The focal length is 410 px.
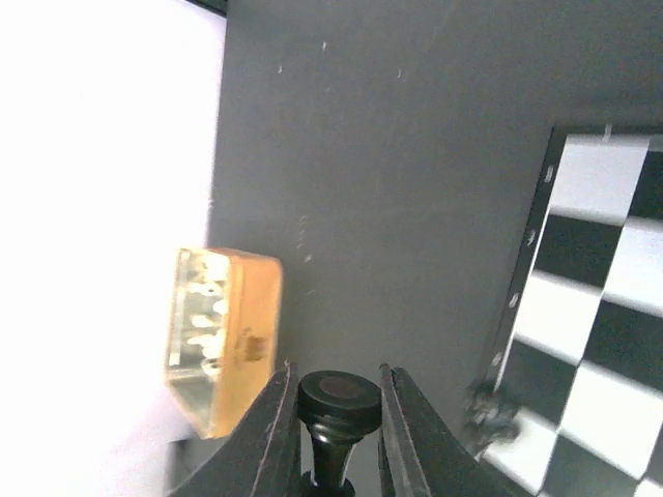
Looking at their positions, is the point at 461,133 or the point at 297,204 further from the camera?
the point at 297,204

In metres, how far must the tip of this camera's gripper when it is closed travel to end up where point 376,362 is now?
0.210

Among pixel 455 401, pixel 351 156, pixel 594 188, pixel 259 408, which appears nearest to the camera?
pixel 259 408

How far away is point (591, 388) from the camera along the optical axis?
0.170m

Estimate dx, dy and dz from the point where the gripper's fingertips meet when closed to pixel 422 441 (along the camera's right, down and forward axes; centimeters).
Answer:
(1.1, -0.5, -3.5)

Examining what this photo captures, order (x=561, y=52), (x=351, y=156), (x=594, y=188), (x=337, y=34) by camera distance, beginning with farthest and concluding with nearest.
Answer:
(x=337, y=34) → (x=351, y=156) → (x=561, y=52) → (x=594, y=188)

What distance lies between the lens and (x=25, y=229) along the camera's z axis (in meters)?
0.533

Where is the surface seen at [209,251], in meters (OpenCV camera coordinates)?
(-0.126, 0.001, 0.436)

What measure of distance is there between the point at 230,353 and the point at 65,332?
0.326 m

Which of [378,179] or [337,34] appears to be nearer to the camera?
[378,179]

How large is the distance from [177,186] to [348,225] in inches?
16.25

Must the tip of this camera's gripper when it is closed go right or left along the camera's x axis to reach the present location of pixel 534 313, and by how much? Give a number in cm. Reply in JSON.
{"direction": "right", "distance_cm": 9.6}

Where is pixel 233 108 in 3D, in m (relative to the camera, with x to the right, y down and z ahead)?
(-0.130, -0.197, 0.561)

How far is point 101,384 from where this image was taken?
0.590 m

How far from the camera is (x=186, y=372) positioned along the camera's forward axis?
53.4 cm

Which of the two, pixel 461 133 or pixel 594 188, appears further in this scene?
pixel 461 133

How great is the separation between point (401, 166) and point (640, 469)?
210mm

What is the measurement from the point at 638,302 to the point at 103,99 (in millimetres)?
664

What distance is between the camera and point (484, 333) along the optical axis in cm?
22.8

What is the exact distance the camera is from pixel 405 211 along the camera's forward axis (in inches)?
11.22

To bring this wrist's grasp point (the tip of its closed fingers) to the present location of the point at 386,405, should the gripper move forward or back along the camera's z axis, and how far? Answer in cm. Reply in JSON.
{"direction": "back", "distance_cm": 1.8}

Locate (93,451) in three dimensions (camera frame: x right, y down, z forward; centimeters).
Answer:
(-34.2, 29.6, 58.7)

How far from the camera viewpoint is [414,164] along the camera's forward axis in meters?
0.281

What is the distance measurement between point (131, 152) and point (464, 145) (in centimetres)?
52.8

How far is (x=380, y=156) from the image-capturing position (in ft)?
1.016

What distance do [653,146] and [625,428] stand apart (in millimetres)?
112

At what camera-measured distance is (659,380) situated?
152mm
